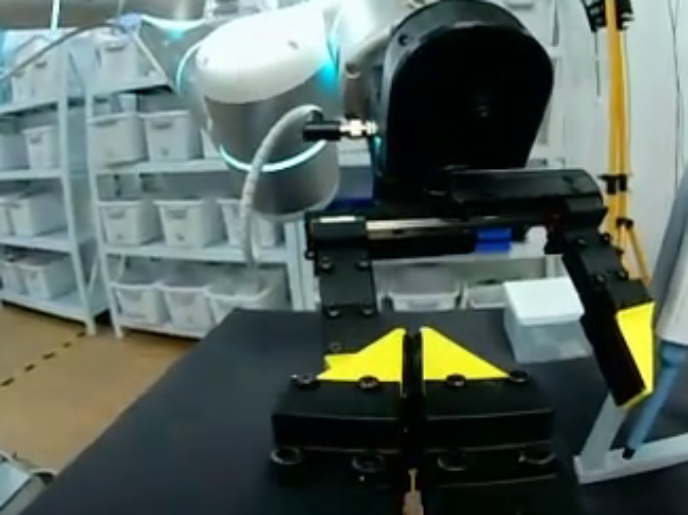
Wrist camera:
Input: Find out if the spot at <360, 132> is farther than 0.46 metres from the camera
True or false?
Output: False
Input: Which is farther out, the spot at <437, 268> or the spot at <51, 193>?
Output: spot at <51, 193>
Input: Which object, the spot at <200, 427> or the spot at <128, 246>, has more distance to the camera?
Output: spot at <128, 246>
